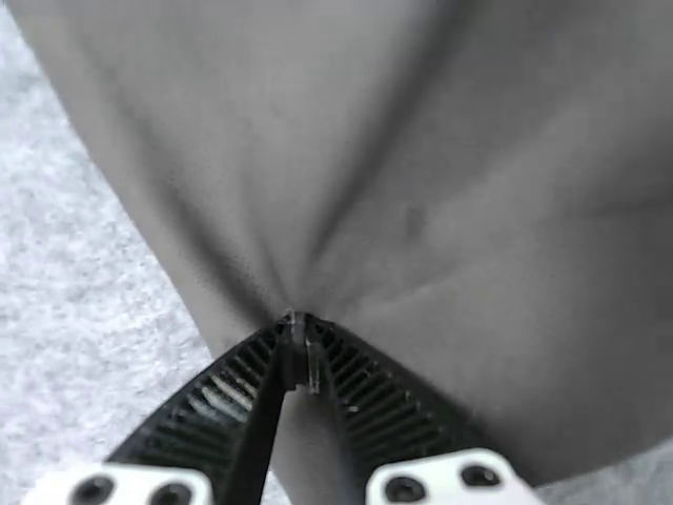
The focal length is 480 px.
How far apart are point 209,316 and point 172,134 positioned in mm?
45

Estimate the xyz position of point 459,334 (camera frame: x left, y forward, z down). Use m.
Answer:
(-0.033, 0.119, 0.022)

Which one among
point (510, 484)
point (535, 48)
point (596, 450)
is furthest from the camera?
point (596, 450)

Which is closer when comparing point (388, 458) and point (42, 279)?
point (388, 458)

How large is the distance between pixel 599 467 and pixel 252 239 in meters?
0.11

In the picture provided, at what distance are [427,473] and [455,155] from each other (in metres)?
0.07

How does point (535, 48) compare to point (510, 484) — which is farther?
point (535, 48)

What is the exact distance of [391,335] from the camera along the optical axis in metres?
0.12

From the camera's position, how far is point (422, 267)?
4.56 inches

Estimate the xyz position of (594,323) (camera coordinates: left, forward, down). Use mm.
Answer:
(-65, 116, 18)

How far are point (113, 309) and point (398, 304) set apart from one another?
73mm

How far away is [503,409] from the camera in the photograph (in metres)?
0.12

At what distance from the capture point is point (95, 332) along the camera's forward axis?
12.5 centimetres

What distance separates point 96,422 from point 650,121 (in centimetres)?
15.6

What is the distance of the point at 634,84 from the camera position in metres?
0.10

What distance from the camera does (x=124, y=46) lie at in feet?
0.34

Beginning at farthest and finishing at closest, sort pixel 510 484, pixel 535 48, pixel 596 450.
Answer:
pixel 596 450
pixel 535 48
pixel 510 484

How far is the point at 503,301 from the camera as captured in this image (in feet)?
0.38

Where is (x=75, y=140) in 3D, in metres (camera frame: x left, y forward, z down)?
(0.058, 0.112, -0.025)

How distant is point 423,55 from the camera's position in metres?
0.10

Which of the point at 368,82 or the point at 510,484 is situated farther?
the point at 368,82

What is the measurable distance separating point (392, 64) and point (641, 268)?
75mm

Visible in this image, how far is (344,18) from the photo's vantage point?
10.2cm
